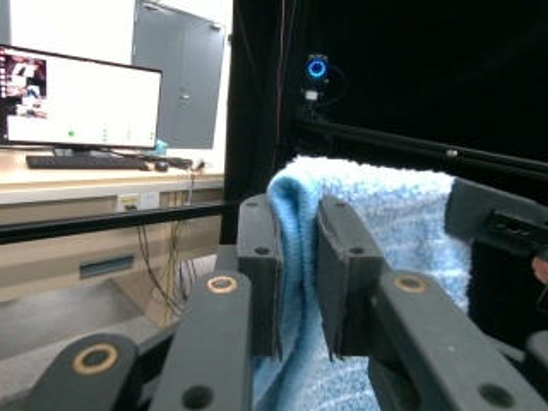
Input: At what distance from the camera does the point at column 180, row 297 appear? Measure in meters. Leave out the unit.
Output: 1.7
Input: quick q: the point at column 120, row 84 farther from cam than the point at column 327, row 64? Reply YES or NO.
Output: YES
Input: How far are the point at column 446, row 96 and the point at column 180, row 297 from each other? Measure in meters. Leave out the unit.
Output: 1.3
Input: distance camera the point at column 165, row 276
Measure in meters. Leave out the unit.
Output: 1.6
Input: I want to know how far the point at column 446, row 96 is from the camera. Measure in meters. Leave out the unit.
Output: 1.1
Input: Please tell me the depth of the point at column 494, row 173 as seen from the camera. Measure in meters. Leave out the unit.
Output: 1.0
